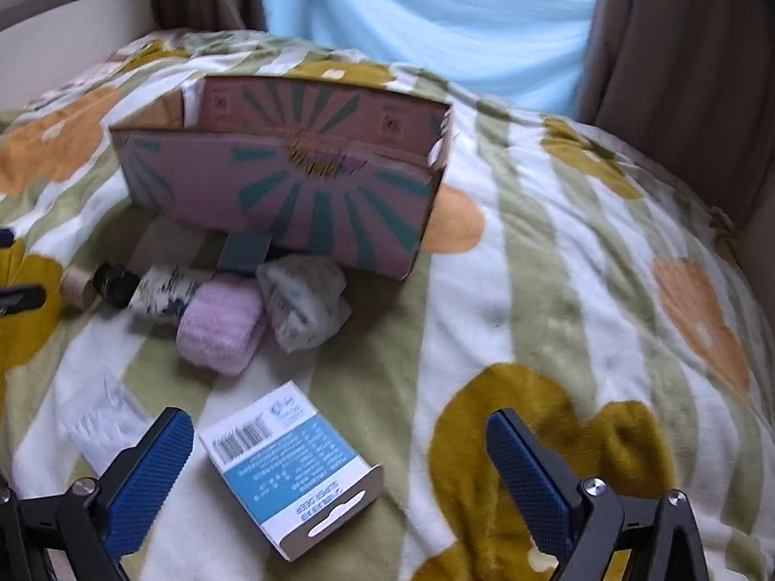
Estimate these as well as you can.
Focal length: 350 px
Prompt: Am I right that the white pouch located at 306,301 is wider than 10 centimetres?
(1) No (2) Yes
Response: 1

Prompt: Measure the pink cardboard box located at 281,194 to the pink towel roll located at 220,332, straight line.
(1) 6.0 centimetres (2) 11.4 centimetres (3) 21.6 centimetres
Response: 2

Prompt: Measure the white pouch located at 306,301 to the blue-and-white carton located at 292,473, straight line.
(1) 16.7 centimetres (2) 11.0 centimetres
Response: 2

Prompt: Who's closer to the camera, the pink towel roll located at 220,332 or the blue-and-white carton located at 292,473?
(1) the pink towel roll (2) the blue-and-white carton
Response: 2

